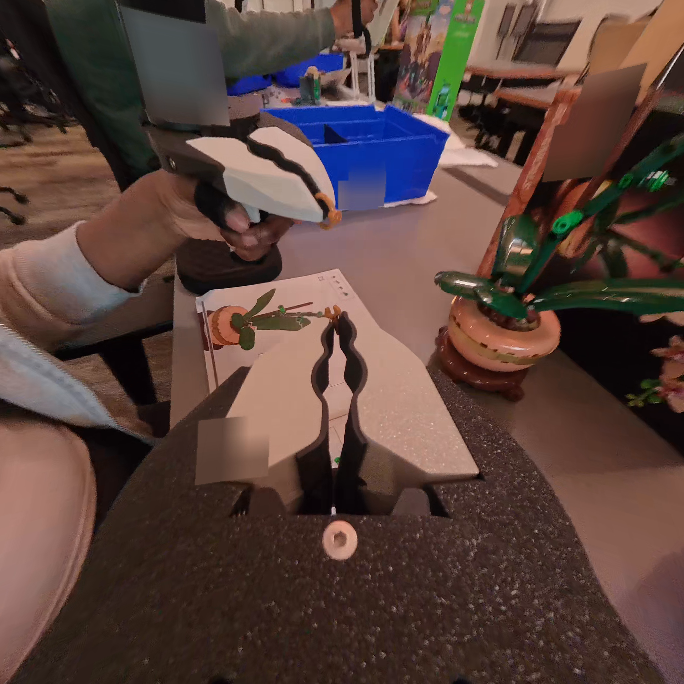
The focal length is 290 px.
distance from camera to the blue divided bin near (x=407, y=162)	47.0 cm
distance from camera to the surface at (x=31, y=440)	20.9 cm
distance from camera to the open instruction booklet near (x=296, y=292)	34.5 cm
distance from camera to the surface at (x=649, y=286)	15.6 cm
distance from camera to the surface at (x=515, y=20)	398.8 cm
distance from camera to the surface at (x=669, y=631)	15.8 cm
